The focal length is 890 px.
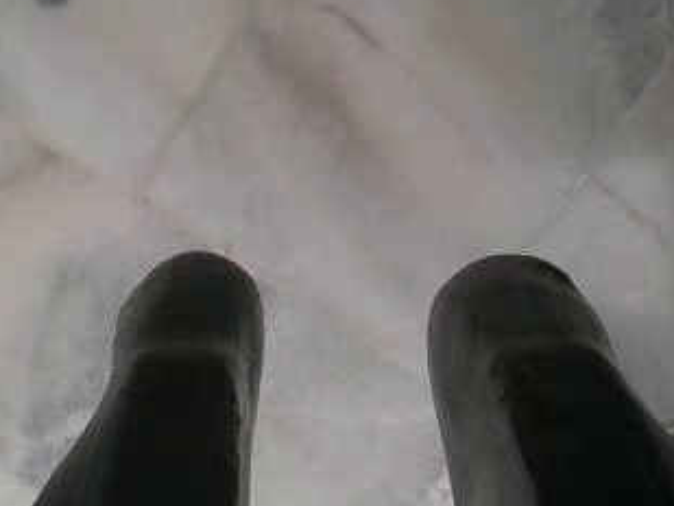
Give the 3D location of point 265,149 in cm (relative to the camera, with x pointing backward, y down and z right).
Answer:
(-64.9, -7.4, -5.3)

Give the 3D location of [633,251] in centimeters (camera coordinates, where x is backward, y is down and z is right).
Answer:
(-61.4, 0.0, 19.6)

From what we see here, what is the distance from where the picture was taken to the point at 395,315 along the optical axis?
0.636 meters

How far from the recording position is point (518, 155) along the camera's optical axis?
625 mm

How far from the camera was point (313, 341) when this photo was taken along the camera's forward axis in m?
0.645

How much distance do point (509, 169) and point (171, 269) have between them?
540 mm

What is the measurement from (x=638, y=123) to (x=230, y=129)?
0.281m

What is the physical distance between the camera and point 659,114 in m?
0.612

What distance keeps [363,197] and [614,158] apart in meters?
0.170

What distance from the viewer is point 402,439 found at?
2.087ft

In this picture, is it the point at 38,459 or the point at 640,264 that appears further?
the point at 38,459

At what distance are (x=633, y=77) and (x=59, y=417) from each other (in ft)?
1.577

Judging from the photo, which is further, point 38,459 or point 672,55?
point 38,459

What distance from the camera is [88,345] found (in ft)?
2.205

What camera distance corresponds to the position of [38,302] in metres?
0.678

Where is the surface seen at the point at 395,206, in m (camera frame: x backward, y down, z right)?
(-0.635, -0.032, 0.040)

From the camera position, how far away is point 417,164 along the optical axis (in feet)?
2.078

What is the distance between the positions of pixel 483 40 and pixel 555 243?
0.148 metres

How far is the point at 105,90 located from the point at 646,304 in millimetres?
414

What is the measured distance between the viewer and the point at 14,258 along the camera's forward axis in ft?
2.233
